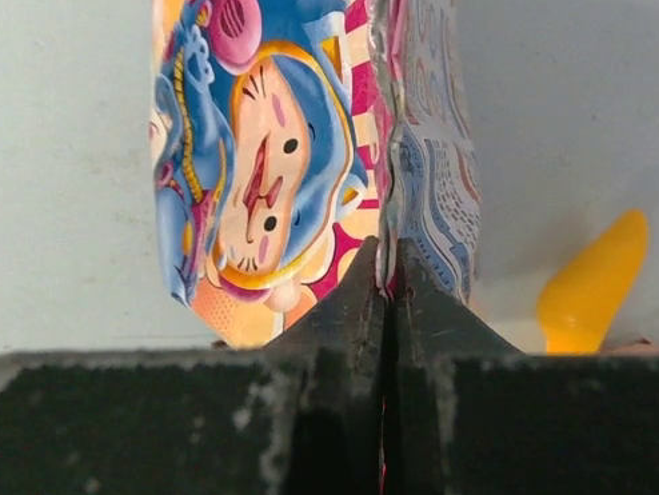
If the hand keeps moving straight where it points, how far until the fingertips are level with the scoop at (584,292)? 11.7cm forward.
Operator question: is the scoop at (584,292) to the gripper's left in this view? Nope
